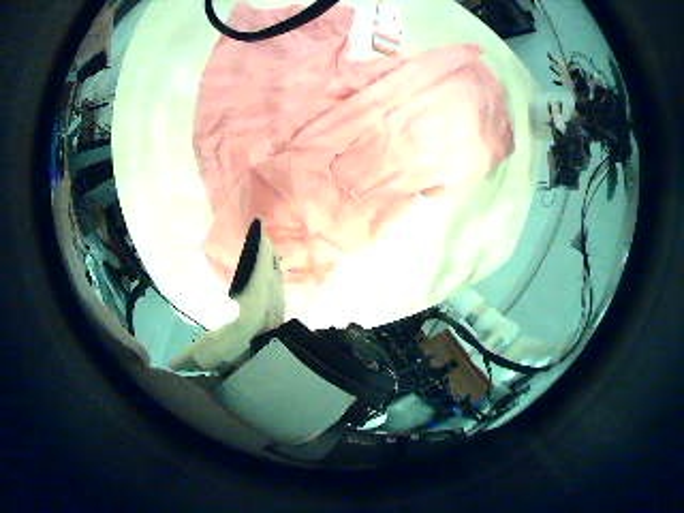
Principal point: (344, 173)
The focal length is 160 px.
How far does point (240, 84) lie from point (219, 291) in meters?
0.325

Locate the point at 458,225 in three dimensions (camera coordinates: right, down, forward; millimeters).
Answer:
(233, 107, 278)

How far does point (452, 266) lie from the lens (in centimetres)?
31.2

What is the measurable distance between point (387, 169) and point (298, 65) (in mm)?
165

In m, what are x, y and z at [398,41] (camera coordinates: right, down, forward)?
(0.073, -0.178, 0.173)

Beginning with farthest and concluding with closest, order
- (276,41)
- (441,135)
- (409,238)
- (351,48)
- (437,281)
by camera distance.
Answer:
1. (437,281)
2. (409,238)
3. (441,135)
4. (351,48)
5. (276,41)

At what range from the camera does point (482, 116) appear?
9.14 inches

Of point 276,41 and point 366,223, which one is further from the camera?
point 366,223

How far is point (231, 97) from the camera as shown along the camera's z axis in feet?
0.462

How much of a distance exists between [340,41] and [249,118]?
0.136 meters

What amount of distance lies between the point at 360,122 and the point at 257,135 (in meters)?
0.116

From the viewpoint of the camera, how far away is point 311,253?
210 millimetres

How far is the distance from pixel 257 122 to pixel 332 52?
0.115 meters

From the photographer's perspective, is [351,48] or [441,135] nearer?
[351,48]

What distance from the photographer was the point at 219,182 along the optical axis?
16.0 cm

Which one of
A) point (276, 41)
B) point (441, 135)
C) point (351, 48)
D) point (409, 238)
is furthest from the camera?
point (409, 238)

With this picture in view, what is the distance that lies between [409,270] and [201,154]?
381 mm

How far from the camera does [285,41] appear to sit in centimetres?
14.0

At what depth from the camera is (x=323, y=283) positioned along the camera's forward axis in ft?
0.757

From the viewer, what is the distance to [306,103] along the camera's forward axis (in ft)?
0.534

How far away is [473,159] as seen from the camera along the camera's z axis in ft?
0.801

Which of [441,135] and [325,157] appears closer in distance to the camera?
[325,157]

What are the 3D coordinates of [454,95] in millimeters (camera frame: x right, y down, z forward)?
(171, -122, 206)
